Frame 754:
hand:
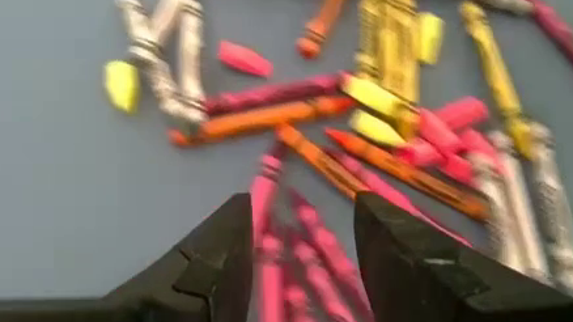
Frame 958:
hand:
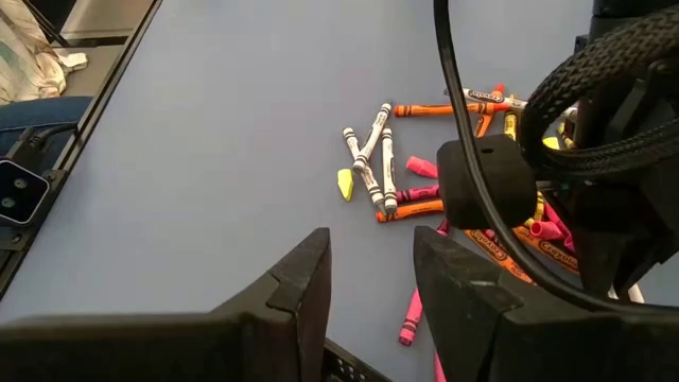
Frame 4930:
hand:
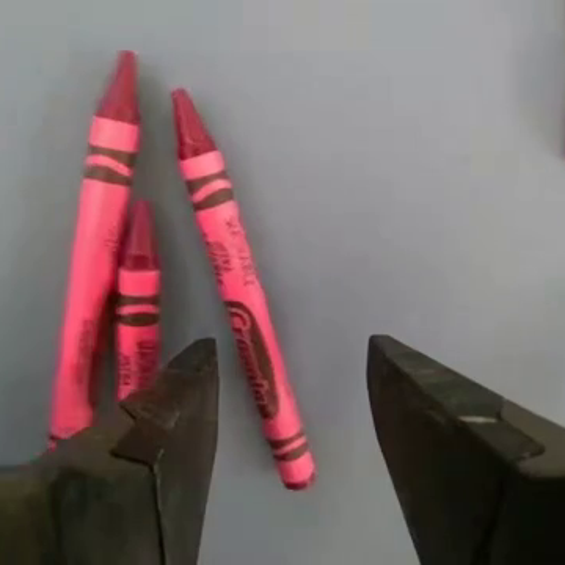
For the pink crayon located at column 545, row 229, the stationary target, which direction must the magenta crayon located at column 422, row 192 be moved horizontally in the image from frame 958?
Right

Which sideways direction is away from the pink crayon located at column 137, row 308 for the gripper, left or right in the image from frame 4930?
Right

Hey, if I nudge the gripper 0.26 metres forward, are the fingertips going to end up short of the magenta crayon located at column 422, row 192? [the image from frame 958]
No

